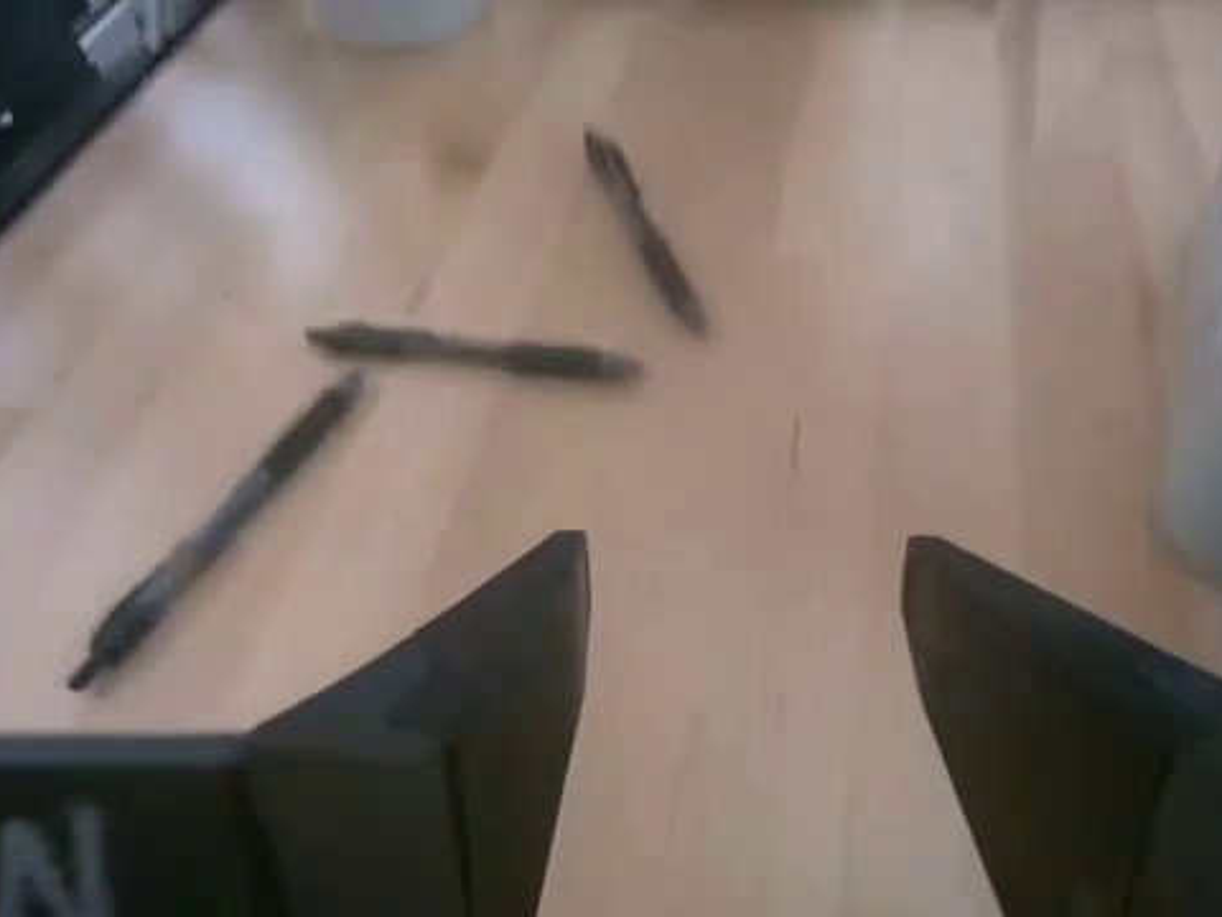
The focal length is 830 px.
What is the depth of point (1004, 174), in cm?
35.9
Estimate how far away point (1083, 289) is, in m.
0.317
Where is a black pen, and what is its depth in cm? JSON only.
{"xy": [141, 610], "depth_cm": 26.5}
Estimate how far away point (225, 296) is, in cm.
36.0
